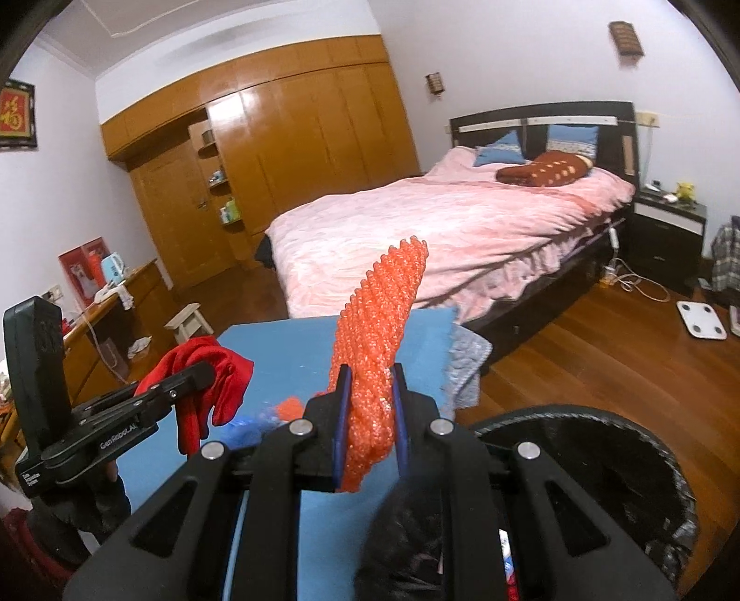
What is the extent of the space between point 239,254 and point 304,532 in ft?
11.219

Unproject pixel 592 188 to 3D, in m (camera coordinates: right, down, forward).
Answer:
(1.150, -0.587, 1.064)

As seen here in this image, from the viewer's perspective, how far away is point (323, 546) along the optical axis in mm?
212

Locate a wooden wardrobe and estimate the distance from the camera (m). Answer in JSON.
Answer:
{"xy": [286, 152], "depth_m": 2.789}

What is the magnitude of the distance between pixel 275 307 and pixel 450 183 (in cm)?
152.0

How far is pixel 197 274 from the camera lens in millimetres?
3353

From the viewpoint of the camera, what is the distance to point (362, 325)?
0.143 m

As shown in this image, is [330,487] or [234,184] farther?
[234,184]

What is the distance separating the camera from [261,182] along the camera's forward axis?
9.236 feet

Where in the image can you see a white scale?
[701,320]

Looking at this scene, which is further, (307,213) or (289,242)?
(307,213)

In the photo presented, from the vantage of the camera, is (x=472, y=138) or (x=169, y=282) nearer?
(x=472, y=138)

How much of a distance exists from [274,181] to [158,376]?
10.407 feet

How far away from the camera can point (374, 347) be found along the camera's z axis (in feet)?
0.417

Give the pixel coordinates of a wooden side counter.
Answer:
[113, 306]

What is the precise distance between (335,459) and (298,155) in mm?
3348

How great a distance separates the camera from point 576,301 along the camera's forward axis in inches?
45.15

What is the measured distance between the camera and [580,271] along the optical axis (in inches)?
42.20

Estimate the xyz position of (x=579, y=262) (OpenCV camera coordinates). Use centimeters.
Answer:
(93.2, -17.1, 102.1)

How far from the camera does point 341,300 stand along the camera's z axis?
29.24 inches

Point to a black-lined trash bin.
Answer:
(617, 464)

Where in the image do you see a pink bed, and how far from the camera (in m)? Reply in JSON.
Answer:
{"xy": [440, 222], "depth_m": 0.960}

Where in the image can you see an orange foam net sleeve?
[379, 334]
